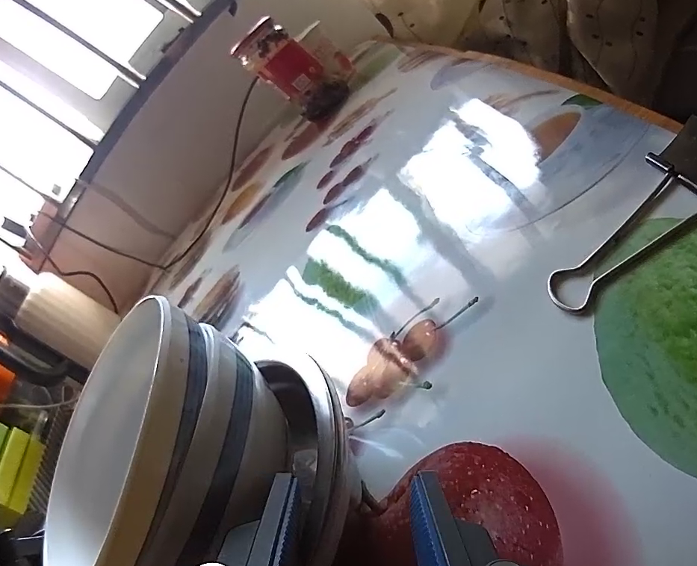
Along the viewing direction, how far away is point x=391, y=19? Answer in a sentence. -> Along the camera's viewing axis, point x=391, y=19 is 56.5 cm out.
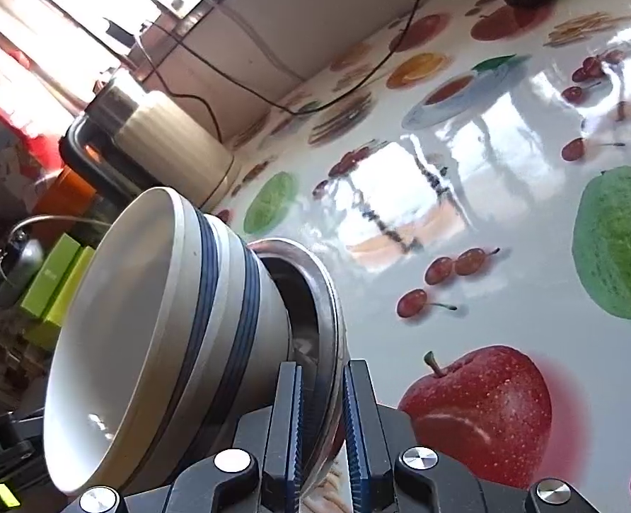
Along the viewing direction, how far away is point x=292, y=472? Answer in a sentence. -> Along the camera's viewing axis, point x=292, y=472 is 7.6 cm out.
